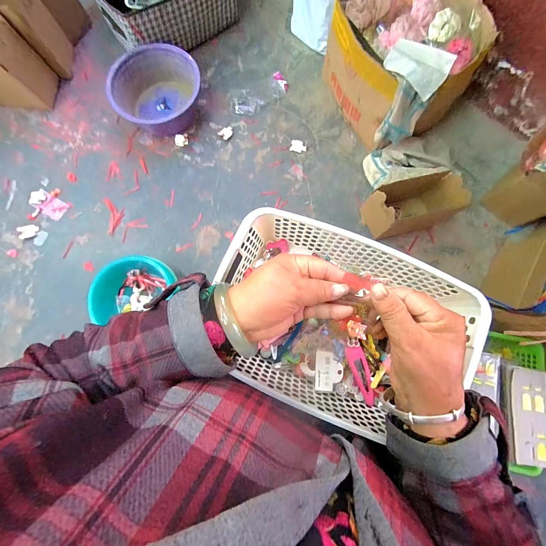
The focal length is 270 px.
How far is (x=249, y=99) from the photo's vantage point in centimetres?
94.3

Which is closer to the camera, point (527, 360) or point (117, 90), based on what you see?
point (527, 360)

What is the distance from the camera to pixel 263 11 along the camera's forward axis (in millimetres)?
1029

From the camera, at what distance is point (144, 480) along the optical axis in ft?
0.509

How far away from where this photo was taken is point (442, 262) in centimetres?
83.5

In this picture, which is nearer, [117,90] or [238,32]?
[117,90]

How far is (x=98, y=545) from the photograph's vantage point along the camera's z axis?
0.419 feet

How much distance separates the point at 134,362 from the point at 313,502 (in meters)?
0.174

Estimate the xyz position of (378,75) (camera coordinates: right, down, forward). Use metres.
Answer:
(0.269, -0.502, 0.675)

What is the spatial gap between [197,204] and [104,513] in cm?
82.0

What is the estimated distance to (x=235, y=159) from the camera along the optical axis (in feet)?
2.960

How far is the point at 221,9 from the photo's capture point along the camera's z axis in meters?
0.926

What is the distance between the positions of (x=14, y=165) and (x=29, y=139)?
100 mm

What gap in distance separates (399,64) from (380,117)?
0.137m

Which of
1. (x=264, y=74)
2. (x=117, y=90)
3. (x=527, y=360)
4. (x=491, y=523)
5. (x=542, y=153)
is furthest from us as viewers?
(x=264, y=74)

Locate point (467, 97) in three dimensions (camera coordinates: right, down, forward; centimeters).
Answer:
(66.3, -60.0, 90.6)

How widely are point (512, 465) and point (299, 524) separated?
77.6 centimetres

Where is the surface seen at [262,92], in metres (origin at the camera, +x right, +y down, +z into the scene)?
(-0.039, -0.651, 0.954)

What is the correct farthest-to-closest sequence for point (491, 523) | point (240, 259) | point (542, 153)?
point (542, 153) → point (240, 259) → point (491, 523)

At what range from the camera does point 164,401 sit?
214 mm

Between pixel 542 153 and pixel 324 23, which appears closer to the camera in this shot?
pixel 542 153

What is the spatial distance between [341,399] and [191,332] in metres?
0.231

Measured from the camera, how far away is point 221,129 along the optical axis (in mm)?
912
